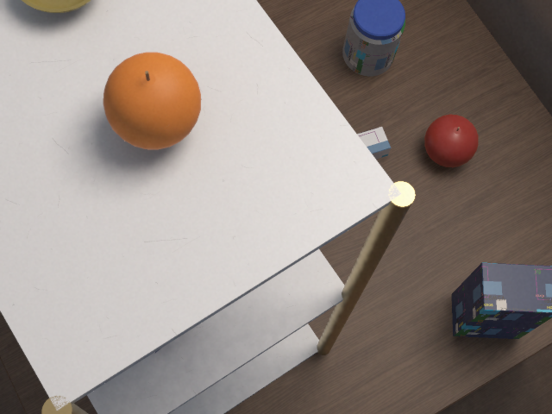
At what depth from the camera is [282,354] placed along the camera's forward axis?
1230mm

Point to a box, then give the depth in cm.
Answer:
(502, 301), 110.5 cm

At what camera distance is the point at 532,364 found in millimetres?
2147

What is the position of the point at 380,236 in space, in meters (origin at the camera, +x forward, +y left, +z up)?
(0.722, -0.089, -0.025)

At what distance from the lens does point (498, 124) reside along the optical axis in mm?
1383

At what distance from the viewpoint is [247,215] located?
64.1cm

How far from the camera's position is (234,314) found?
3.054 feet

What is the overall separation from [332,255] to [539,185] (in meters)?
0.353

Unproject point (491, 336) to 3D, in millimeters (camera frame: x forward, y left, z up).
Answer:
(1252, -317, -191)

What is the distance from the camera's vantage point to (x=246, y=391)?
3.970 ft

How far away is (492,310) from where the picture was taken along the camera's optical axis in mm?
1103

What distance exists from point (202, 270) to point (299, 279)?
334 millimetres

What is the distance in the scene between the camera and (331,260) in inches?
50.86

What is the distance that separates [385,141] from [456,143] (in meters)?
0.111

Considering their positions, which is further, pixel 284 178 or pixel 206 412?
pixel 206 412

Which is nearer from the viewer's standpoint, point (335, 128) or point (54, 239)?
point (54, 239)

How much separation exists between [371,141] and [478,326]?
1.084ft

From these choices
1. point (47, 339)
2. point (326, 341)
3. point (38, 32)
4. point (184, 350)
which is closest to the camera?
point (47, 339)
